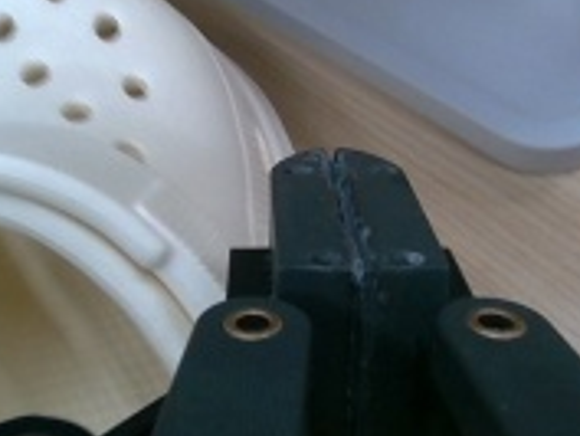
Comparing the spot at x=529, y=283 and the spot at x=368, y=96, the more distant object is the spot at x=368, y=96.
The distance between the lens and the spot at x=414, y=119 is 8.5 in.
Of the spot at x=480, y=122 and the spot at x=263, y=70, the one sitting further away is the spot at x=263, y=70.
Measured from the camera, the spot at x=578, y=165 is 7.7 in away.
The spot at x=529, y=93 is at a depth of 7.8 in.
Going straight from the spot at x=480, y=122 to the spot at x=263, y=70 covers 3.0 in.
